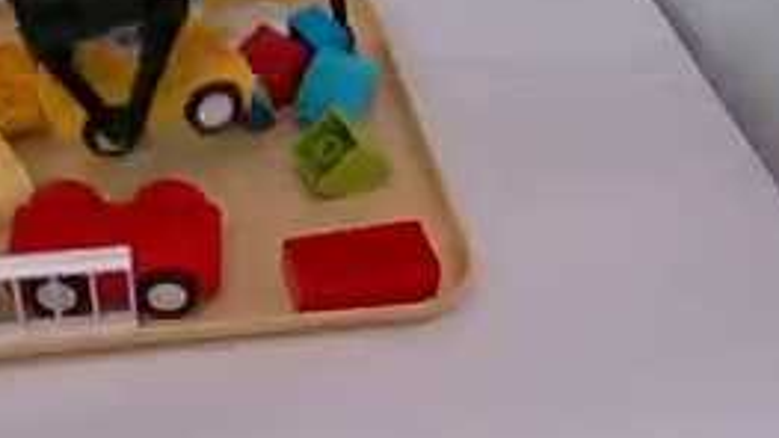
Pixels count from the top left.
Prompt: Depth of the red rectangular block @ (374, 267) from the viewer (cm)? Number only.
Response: 51

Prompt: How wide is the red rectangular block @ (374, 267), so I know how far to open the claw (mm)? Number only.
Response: 36

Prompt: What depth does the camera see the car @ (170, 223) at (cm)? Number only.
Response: 52

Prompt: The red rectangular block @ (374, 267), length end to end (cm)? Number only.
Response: 7

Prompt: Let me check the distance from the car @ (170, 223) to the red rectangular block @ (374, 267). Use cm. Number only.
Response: 9

